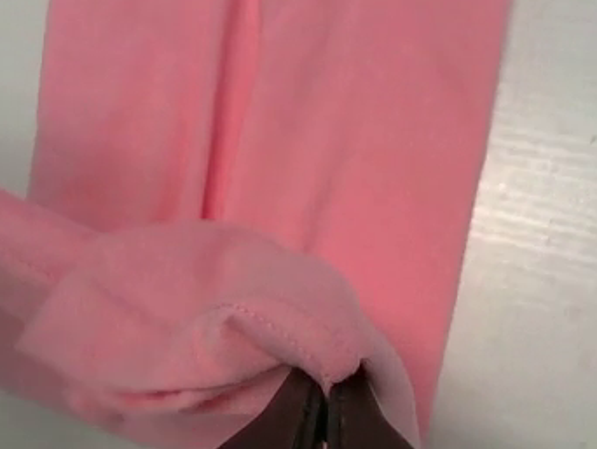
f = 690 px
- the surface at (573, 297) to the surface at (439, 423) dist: 2.9 inches
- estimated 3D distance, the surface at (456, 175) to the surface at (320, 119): 2.4 inches
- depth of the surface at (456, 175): 10.8 inches
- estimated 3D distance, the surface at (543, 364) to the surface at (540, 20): 5.4 inches
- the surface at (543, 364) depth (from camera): 10.1 inches
